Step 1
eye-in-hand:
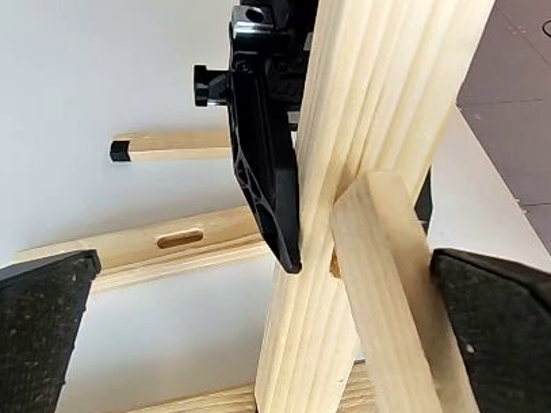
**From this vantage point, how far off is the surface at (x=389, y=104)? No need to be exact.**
4 inches

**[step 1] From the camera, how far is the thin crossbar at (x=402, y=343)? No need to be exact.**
4 inches

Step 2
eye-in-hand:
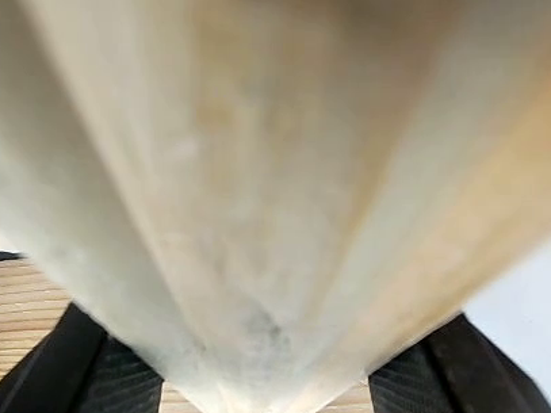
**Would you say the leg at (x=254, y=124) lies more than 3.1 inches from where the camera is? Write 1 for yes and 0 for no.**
0

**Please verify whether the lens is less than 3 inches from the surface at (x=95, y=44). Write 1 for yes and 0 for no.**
1

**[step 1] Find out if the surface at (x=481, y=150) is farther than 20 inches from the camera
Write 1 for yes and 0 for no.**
0

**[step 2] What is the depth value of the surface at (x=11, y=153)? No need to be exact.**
2 inches

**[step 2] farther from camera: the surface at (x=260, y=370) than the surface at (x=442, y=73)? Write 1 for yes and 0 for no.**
1

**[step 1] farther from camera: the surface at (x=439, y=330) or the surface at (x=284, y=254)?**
the surface at (x=284, y=254)

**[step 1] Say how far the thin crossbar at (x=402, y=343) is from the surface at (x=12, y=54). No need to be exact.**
19 inches

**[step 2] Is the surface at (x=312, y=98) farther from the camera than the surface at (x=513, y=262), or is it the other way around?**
the surface at (x=513, y=262)

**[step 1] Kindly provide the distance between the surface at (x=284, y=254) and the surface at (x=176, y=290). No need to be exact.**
6 inches

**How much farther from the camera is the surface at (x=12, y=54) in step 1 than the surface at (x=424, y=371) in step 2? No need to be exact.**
14 inches

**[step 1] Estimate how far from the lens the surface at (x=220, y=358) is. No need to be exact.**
9 inches

